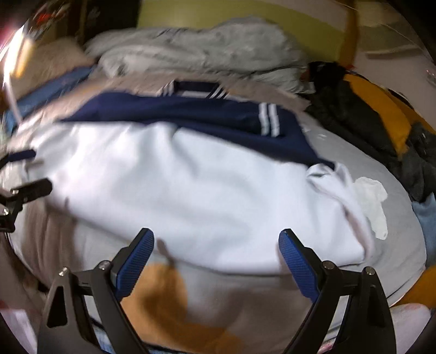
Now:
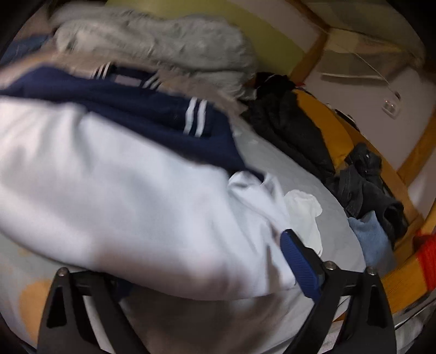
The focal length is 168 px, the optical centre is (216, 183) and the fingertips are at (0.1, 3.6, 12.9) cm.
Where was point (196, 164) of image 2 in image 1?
[280, 162]
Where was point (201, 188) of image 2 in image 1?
[285, 181]
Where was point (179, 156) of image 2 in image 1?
[265, 156]
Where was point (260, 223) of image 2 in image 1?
[335, 207]
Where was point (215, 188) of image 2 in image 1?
[297, 180]
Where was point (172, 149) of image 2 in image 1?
[258, 150]
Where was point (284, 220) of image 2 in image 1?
[355, 203]
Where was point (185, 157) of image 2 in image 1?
[273, 155]
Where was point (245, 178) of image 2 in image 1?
[320, 169]
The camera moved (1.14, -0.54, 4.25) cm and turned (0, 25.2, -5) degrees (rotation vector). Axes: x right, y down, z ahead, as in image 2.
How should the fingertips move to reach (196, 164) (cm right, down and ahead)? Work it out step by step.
Match in image 1: (280, 162)
Lens distortion: small
With the camera's turn undone = (280, 162) rotated by (0, -25.2, 5) degrees = (205, 166)
Disparity in x = 205 − 196 = 9 px, too small to triangulate
Depth by eye ≈ 16.5 cm
Right of the camera = (x − centre x) × depth ÷ focal length = (196 − 216) × 16.5 ÷ 168 = -2.0 cm
Down from the camera = (y − centre y) × depth ÷ focal length = (164 − 183) × 16.5 ÷ 168 = -1.9 cm
From the fingertips = (right, down, depth) − fingertips = (-2.0, -1.9, 16.5) − (0.1, 3.6, 12.9) = (-2.1, -5.5, 3.6) cm
Between the fingers? no
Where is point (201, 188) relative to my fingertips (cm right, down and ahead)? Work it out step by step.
Match in image 1: (285, 181)
Lens distortion: small
With the camera's turn undone = (285, 181) rotated by (0, -25.2, 5) degrees = (208, 184)
Disparity in x = 208 − 201 = 7 px, too small to triangulate
Depth by eye ≈ 14.7 cm
Right of the camera = (x − centre x) × depth ÷ focal length = (201 − 216) × 14.7 ÷ 168 = -1.3 cm
Down from the camera = (y − centre y) × depth ÷ focal length = (188 − 183) × 14.7 ÷ 168 = 0.4 cm
From the fingertips = (right, down, depth) − fingertips = (-1.3, 0.4, 14.7) − (0.1, 3.6, 12.9) = (-1.4, -3.2, 1.8) cm
Between the fingers? no
